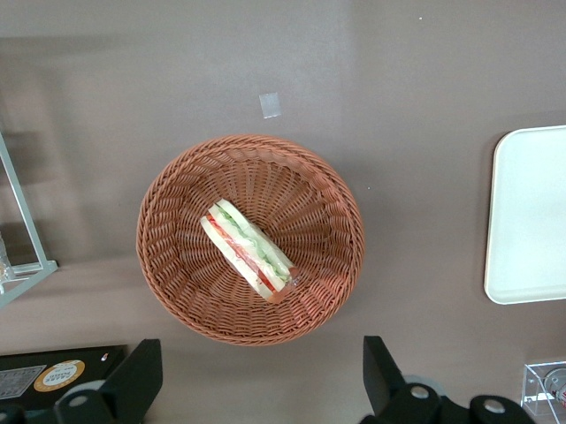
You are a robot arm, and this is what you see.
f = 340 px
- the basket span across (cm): 29.4
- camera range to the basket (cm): 47.2
